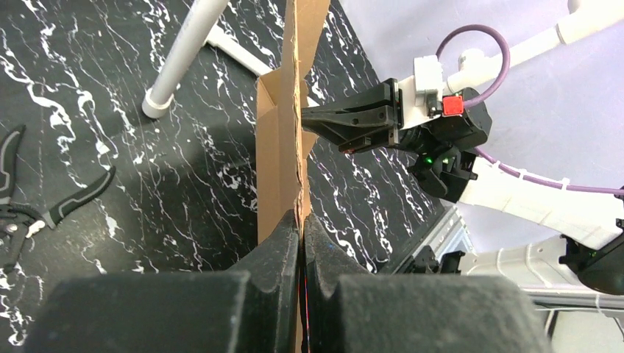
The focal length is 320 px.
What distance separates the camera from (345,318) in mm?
33

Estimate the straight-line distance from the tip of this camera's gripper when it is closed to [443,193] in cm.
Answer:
36.6

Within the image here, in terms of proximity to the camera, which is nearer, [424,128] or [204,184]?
[424,128]

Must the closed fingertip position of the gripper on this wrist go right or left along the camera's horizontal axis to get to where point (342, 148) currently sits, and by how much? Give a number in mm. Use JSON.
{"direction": "right", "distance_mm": 52}

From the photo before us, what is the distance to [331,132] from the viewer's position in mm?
418

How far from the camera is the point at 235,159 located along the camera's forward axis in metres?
0.56

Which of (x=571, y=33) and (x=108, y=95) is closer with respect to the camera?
(x=571, y=33)

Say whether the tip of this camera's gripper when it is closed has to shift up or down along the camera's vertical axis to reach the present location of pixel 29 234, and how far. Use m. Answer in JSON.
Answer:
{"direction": "down", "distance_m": 0.048}

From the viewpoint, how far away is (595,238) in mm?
400

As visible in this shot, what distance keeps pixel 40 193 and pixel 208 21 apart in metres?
0.30

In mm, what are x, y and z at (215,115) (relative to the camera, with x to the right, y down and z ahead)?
(-159, -111, 554)

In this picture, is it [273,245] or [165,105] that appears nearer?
[273,245]

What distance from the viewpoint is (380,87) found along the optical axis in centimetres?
37.0

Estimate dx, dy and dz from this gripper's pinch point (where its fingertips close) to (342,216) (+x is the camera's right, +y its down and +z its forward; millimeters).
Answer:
(78, 60, 520)

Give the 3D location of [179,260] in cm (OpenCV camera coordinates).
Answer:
(-18.5, 11.9, 46.4)

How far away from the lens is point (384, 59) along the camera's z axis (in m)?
0.87

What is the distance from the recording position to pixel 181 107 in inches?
20.52

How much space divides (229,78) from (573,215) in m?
0.57

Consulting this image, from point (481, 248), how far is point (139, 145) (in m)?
0.92

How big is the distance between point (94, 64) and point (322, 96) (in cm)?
43.6

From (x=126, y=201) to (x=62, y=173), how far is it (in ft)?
0.27

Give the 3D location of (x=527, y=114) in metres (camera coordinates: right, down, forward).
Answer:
(0.490, -0.145, 0.698)

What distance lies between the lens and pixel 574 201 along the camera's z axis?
0.40 metres

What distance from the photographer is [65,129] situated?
16.54 inches

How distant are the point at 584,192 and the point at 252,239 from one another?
477 millimetres

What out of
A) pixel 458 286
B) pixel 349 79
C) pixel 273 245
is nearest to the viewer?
pixel 458 286

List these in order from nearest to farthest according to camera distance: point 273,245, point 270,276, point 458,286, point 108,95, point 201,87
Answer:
1. point 458,286
2. point 270,276
3. point 273,245
4. point 108,95
5. point 201,87
